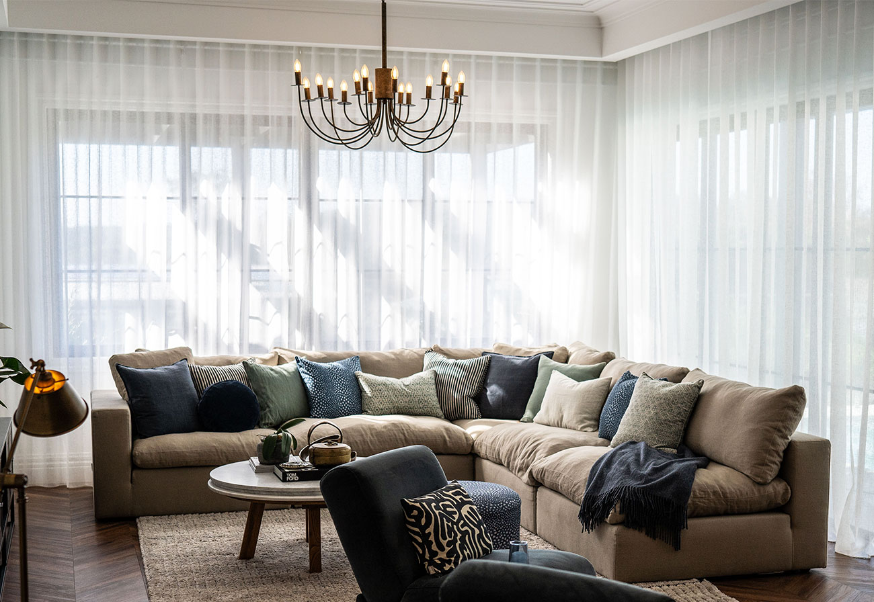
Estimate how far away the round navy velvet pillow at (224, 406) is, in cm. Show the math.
Opposite edges: (197, 406), (259, 406)
True span ≈ 34.9 cm
Span in the image = 259 − 197 = 62 px
Focal length ≈ 880 px
Depth = focal length × true span / span in the image = 880 × 34.9 / 62 = 495.4 cm
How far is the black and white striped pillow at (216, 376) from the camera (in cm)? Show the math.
Opposite edges: (193, 382), (244, 369)
True span ≈ 31.4 cm
Span in the image = √((244 − 193)² + (382 − 369)²) = 53 px
Depth = focal length × true span / span in the image = 880 × 31.4 / 53 = 521.4 cm
